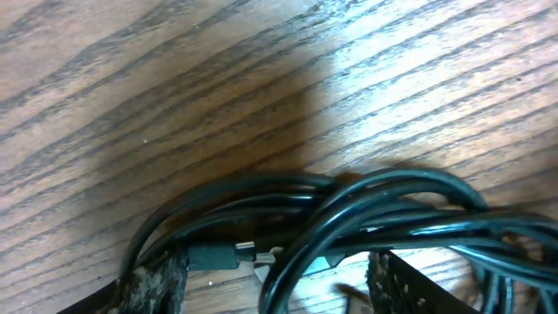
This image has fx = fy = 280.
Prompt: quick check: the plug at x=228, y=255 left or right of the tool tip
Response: For the plug at x=228, y=255, it's left.

